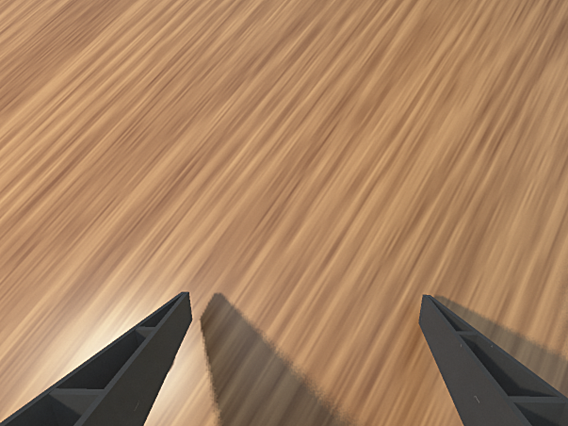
Taken left-right from the claw, the spot at (343, 167) is located 19 millimeters to the right.
Relative to the jaws and in their own frame, the spot at (273, 131) is 18 millimeters to the left, 66 millimeters up and 68 millimeters forward.
The spot at (343, 167) appears at a camera distance of 166 millimeters.
